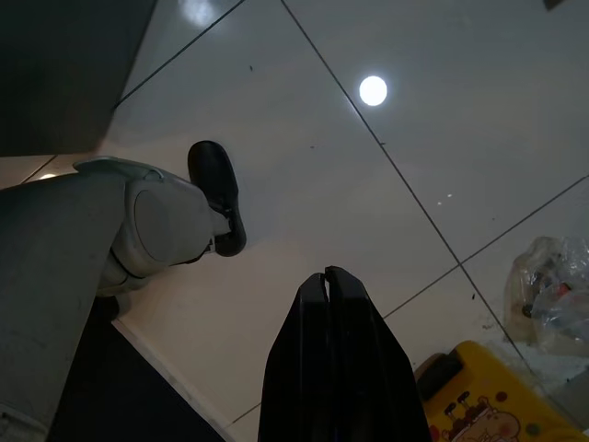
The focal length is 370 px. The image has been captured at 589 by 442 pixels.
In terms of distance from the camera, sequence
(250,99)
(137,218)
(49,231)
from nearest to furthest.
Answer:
(49,231) < (137,218) < (250,99)

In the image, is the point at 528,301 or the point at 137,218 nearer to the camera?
the point at 137,218

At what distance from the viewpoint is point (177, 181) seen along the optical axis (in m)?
0.345

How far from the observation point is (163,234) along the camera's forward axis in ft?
0.942

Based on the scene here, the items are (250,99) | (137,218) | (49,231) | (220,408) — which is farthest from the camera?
(220,408)

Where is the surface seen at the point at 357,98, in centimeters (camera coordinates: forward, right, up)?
(60.2, 10.1, 19.1)

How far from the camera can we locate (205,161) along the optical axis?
583 mm

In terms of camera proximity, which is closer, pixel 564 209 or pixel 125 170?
pixel 125 170

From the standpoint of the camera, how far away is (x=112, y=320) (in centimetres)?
67.7

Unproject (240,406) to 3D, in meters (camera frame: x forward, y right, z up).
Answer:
(0.710, -0.103, -0.362)

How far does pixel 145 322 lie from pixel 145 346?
49mm

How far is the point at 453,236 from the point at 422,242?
0.053 m

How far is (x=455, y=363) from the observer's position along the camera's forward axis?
26.06 inches

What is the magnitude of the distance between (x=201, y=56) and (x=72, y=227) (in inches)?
18.67

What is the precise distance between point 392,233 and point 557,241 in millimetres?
279

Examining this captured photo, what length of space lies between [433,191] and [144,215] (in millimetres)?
507

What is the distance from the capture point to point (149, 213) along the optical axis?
27.3 centimetres

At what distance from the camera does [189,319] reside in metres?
0.673

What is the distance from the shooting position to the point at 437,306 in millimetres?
672

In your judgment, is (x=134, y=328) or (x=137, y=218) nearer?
(x=137, y=218)

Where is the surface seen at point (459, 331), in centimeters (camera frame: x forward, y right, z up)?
(67.9, 30.1, -20.9)

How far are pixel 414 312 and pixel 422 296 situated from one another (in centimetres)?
3.4

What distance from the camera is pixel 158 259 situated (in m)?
0.272
